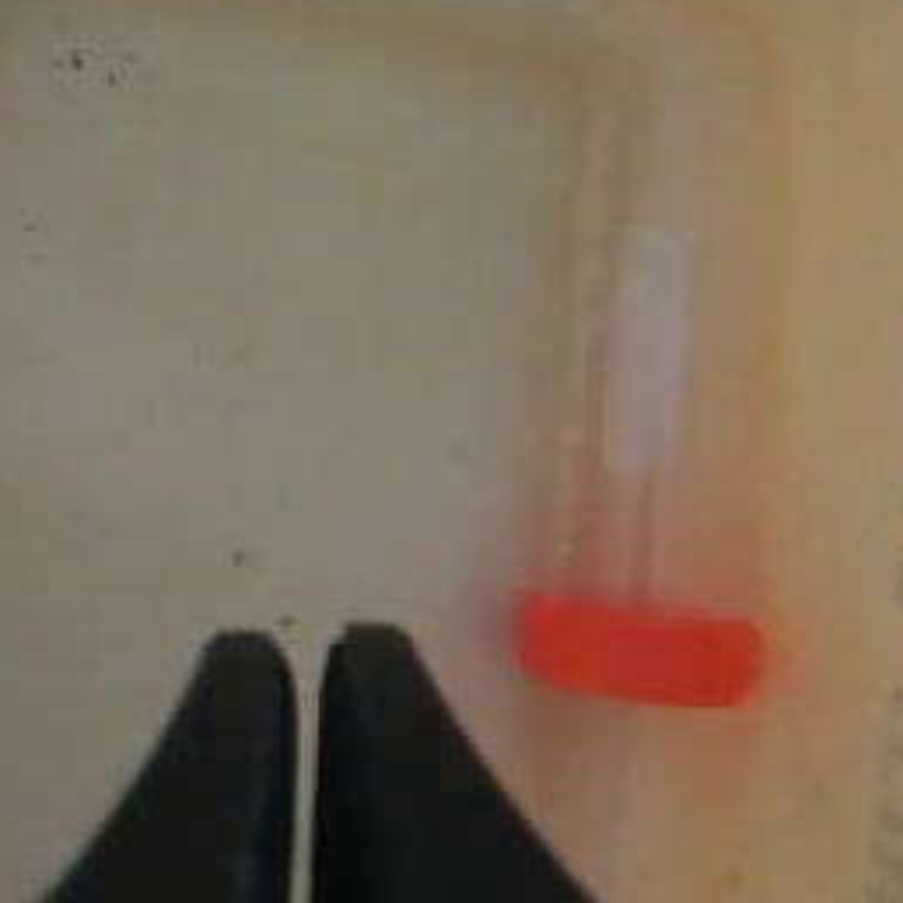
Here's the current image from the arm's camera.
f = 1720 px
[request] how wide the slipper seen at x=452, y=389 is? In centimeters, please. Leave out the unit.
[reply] No slipper in this image.
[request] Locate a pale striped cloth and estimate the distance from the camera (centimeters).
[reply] Not visible.
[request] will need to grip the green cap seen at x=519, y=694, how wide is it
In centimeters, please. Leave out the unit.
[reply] No green cap in view.
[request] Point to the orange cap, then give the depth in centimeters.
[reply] x=642, y=645, 25.4 centimeters
